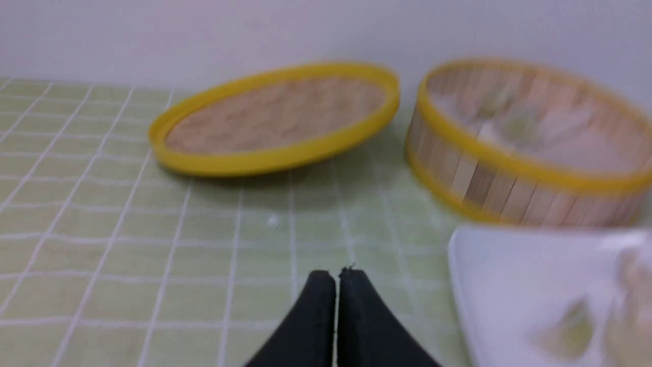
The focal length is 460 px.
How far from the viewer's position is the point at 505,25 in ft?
1.911

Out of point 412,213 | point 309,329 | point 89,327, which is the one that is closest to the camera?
point 309,329

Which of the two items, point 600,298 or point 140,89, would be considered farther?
point 140,89

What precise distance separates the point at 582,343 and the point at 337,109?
0.298m

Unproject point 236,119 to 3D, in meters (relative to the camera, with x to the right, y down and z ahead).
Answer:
(-0.100, -0.076, 0.501)

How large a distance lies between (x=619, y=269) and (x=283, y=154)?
11.76 inches

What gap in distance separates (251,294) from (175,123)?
0.238 m

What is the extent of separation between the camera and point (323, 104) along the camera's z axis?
497mm

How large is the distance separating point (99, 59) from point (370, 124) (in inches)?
13.82

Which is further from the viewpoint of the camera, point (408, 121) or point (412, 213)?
point (408, 121)

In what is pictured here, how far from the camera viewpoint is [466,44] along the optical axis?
59.1 cm

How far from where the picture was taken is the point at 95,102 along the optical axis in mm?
510

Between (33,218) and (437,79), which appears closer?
(33,218)

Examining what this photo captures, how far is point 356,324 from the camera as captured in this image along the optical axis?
0.289 feet

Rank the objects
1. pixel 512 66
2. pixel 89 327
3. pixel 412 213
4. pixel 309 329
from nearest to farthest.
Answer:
1. pixel 309 329
2. pixel 89 327
3. pixel 412 213
4. pixel 512 66

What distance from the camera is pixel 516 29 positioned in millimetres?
587

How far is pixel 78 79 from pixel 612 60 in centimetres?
69.3

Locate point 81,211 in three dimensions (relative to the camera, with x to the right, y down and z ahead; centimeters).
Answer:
(-19.5, 1.7, 36.5)

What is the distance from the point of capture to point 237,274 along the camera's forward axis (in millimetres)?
337

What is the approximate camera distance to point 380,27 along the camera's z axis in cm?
56.3

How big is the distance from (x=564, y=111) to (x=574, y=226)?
20.5 cm

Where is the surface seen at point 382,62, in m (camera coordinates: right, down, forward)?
(0.070, -0.162, 0.590)

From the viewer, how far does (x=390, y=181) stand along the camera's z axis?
475 mm
